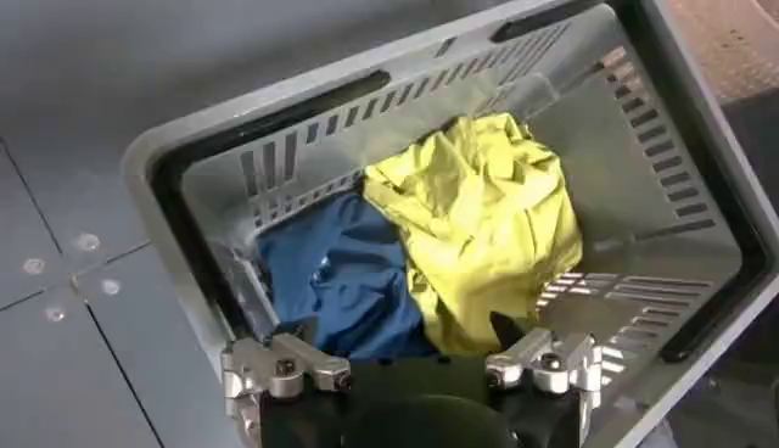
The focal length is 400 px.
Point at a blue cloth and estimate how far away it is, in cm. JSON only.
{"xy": [331, 256], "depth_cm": 40.1}
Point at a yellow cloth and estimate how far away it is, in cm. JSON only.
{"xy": [471, 195], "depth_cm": 39.9}
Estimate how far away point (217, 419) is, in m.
0.402
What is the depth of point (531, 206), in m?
0.421
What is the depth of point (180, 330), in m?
0.407
